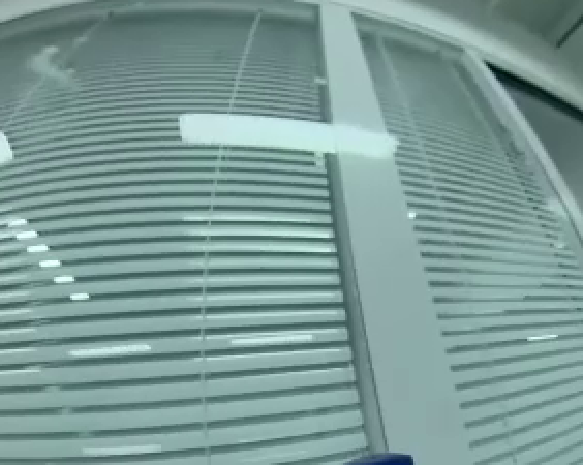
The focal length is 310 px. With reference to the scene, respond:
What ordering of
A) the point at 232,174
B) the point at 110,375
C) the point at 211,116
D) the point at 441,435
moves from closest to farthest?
1. the point at 441,435
2. the point at 110,375
3. the point at 232,174
4. the point at 211,116

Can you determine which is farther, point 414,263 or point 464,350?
point 414,263

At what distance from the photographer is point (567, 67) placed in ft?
4.19

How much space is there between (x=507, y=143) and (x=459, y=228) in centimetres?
38.7

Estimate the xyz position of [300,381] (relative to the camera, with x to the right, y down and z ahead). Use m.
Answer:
(0.003, 0.145, 0.291)

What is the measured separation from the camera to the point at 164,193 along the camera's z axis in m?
0.44

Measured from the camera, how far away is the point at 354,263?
1.182ft

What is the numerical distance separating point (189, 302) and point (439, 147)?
19.88 inches

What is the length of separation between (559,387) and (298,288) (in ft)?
1.25

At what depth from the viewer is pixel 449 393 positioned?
26.3 cm

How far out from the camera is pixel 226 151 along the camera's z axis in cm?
49.8

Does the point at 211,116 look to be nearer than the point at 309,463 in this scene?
No

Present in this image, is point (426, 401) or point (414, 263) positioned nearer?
point (426, 401)

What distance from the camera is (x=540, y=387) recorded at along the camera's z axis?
282mm

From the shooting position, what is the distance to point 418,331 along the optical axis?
0.31m

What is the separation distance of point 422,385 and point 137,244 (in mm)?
362

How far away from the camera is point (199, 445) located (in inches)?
9.90

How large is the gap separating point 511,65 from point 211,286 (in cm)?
129.5

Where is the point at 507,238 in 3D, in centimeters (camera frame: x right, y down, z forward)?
(34.9, -1.0, 44.5)

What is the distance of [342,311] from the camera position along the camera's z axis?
1.113 feet

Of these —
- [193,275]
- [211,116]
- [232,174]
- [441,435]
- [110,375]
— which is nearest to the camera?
[441,435]

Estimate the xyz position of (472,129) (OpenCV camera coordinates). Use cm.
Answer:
(38.6, -26.0, 65.4)

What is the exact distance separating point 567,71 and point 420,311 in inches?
73.67
